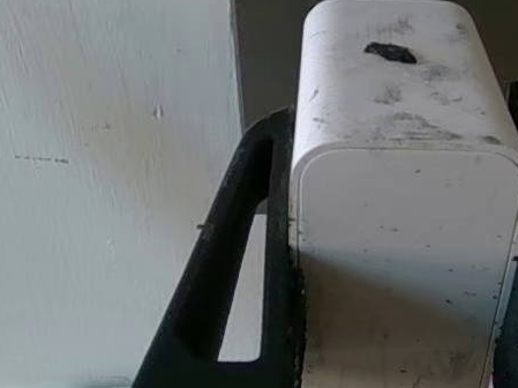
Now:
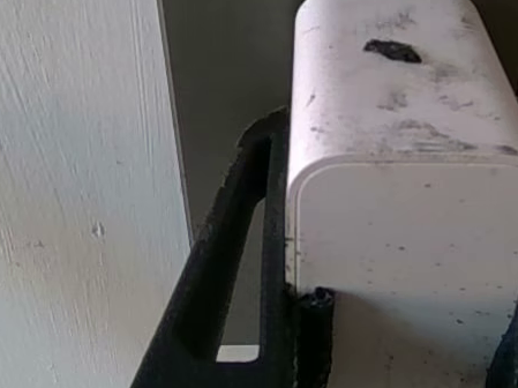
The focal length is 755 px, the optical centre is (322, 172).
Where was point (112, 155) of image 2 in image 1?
[174, 43]
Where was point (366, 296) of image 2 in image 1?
moved
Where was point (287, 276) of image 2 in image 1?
on the gripper
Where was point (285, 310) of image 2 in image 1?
on the gripper
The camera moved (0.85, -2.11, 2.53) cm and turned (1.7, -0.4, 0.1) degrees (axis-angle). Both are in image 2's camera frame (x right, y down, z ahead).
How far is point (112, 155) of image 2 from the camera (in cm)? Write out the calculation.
Same point in image 1: (174, 43)
Lens distortion: small
With the camera's turn undone = (174, 43) rotated by (-1.7, 0.4, -0.1) degrees = (180, 66)
Disparity in y = 66 - 155 = -89 px
Pixels from centre = 66 - 172 = -106 px
Depth = (focal length × move down - pixels from centre × move ahead) / disparity = (755 × (-2.11) - (-106) × 2.53) / (-89) = (-1593.05 - (-268.18)) / (-89) = -1324.87 / (-89) = 14.9 cm
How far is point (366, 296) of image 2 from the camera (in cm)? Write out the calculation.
Same point in image 1: it moved, so can't triangulate
Estimated depth ≈ 9.8 cm
